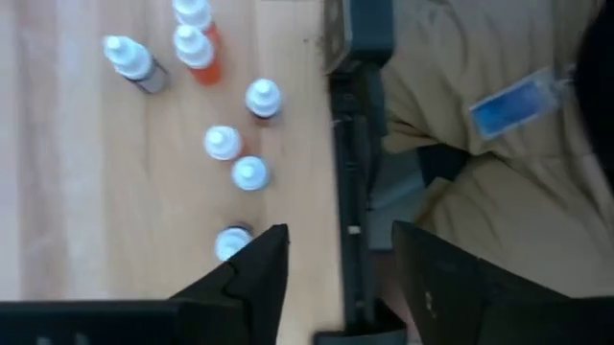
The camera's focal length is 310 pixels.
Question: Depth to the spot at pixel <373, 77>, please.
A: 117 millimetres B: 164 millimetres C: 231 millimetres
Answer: B

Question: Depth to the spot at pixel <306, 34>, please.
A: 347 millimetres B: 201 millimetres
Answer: B

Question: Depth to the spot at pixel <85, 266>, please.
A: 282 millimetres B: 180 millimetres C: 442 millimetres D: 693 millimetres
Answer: B

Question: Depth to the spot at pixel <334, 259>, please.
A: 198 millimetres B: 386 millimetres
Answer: A

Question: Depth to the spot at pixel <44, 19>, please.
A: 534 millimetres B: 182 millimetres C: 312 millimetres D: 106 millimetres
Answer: B

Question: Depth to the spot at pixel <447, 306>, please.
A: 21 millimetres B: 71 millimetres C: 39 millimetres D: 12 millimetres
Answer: B

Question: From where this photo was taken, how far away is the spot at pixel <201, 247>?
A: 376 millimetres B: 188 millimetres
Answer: B

